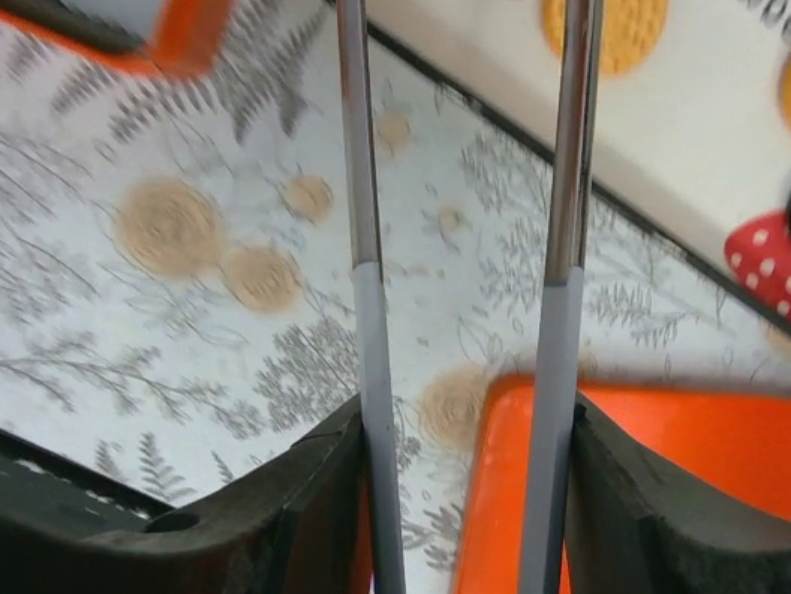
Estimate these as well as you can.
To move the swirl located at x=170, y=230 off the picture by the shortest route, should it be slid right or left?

Left.

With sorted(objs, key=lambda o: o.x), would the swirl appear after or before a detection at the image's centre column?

Before.

